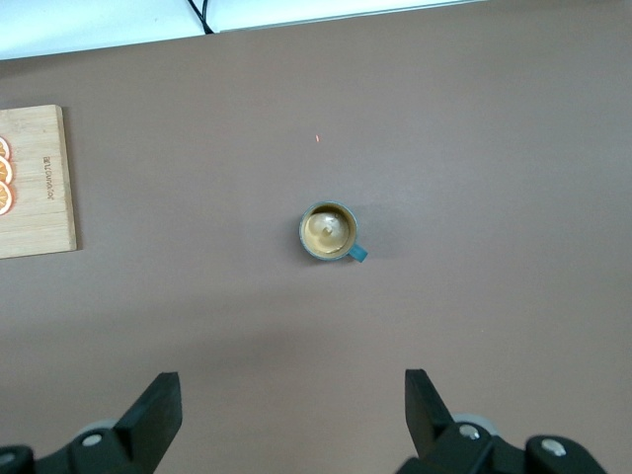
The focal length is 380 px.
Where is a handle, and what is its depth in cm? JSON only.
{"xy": [356, 252], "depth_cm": 61.0}
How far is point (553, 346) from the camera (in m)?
0.629
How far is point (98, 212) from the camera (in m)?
0.635
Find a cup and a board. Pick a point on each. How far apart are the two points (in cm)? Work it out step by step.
Cup: at (328, 229), depth ≈ 62.6 cm
Board: at (36, 197), depth ≈ 61.7 cm
Offset across the image ≈ 47.9 cm
Depth offset = 62.6 - 61.7 = 0.9 cm
Distance = √(offset across the image² + depth offset²) = √(47.9² + 0.9²) = 47.9 cm
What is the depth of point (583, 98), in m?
0.623
